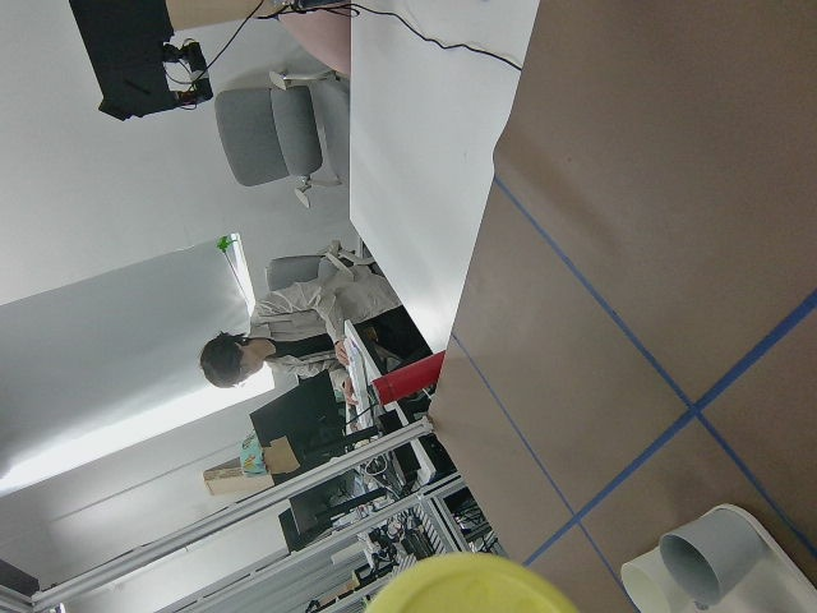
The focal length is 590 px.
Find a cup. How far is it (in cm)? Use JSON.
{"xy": [707, 554], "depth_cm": 56.9}
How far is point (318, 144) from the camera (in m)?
2.884
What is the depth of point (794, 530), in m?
0.573
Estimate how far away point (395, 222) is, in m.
1.520
